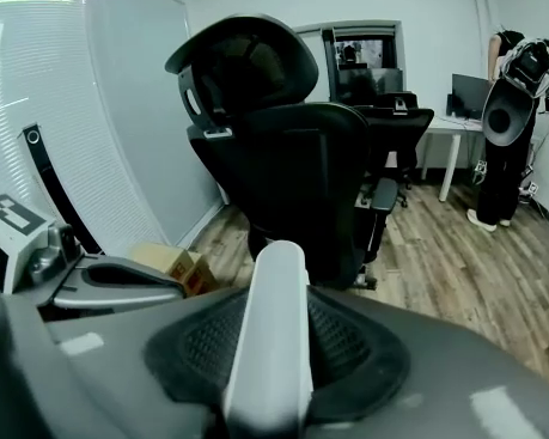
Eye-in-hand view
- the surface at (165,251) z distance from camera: 97 centimeters
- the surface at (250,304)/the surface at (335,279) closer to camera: the surface at (250,304)
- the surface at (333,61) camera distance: 145 centimeters
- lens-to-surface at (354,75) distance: 126 centimeters
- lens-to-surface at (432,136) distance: 141 centimeters
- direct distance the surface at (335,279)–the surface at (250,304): 55 centimeters
